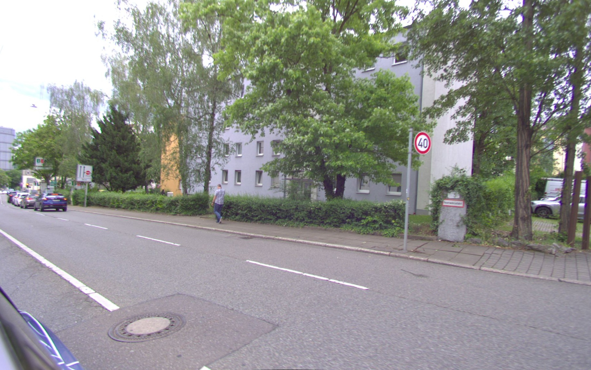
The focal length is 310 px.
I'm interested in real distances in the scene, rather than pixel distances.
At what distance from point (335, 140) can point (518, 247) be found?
20.4ft

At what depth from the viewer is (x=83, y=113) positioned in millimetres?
38742

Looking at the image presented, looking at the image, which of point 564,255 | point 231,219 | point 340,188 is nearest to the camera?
point 564,255

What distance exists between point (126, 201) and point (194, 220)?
11376 mm

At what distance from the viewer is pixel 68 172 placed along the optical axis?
131 feet

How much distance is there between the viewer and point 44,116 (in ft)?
150

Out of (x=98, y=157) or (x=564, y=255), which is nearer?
(x=564, y=255)

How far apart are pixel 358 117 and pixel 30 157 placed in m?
60.6

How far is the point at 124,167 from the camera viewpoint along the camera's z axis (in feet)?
103

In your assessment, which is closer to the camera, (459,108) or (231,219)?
(459,108)

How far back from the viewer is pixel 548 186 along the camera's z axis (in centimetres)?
3195

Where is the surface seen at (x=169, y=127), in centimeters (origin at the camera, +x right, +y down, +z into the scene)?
(-737, -332, 1856)

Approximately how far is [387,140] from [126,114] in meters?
30.8

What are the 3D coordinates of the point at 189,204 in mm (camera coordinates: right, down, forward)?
(-6419, 1278, 19455)

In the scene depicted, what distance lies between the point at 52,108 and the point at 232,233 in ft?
131

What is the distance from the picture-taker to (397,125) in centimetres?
1219

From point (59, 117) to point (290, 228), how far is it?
40.8 metres

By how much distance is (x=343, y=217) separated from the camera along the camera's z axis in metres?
11.4

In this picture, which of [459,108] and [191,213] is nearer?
[459,108]

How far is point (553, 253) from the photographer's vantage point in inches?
294

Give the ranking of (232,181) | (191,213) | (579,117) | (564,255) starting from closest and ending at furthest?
(564,255)
(579,117)
(191,213)
(232,181)

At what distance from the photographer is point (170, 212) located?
20183 mm

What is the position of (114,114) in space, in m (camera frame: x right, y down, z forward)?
(-18.30, -6.97, 31.81)
